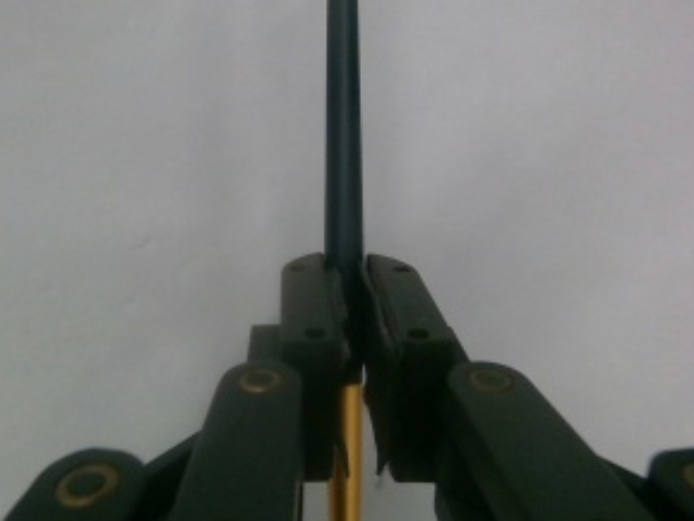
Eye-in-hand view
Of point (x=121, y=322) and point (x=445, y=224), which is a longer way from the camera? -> Point (x=445, y=224).
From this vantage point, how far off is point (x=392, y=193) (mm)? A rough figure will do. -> 146 millimetres.
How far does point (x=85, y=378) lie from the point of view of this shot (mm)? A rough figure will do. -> 123 millimetres.
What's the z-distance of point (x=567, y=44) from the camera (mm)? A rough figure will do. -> 162 millimetres.
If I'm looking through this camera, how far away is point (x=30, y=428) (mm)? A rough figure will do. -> 119 millimetres.
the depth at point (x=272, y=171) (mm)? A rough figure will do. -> 138 millimetres.
